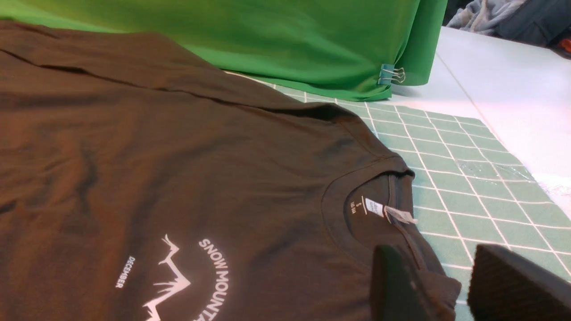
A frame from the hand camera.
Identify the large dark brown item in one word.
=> Shirt
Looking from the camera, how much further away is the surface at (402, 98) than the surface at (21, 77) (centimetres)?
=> 19.8 cm
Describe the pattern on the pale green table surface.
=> A grid of white lines
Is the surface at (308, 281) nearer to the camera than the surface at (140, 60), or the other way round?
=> the surface at (308, 281)
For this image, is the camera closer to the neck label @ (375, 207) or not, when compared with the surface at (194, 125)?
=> yes
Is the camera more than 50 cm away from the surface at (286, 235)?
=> no
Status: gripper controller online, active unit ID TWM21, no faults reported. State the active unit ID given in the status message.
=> The active unit ID is TWM21.
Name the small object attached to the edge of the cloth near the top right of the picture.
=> A binder clip
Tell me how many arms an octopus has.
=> An octopus has eight arms.
